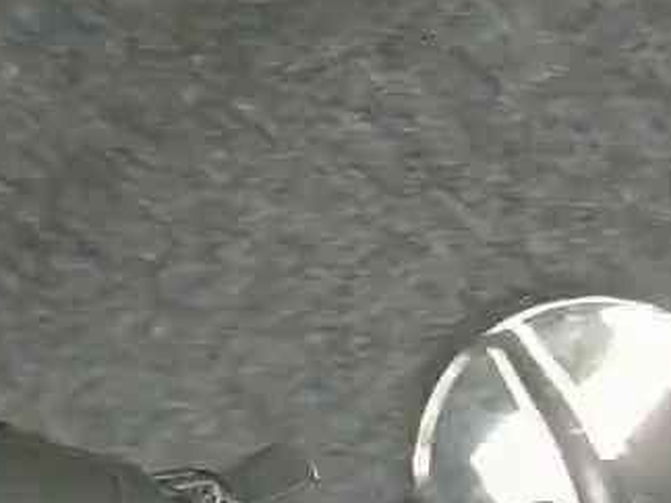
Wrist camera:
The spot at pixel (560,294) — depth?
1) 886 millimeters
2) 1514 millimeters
1) 886 millimeters
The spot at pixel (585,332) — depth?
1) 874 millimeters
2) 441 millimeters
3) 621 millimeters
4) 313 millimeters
1) 874 millimeters
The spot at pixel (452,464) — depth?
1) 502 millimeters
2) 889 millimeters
2) 889 millimeters
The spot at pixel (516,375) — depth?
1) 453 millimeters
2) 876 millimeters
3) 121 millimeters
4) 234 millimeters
2) 876 millimeters
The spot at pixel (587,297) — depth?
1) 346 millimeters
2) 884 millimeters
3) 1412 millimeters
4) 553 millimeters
2) 884 millimeters
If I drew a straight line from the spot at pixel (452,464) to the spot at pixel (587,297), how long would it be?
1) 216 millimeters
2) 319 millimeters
1) 216 millimeters
